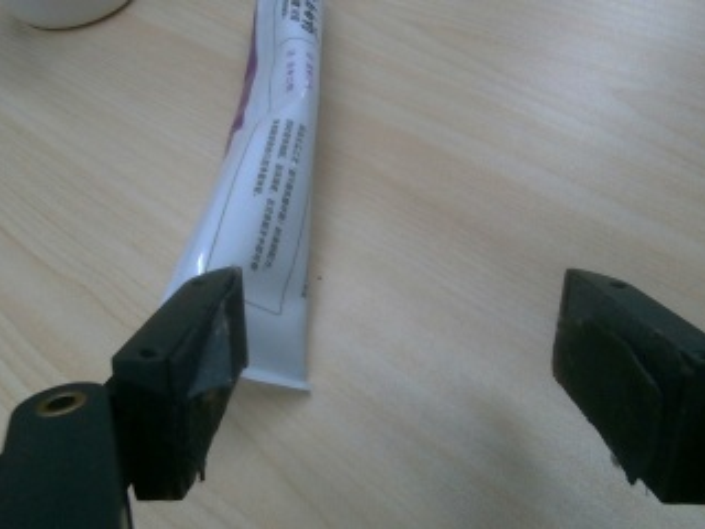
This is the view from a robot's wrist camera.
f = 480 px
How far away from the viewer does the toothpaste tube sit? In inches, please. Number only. 5.5
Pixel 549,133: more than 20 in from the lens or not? no
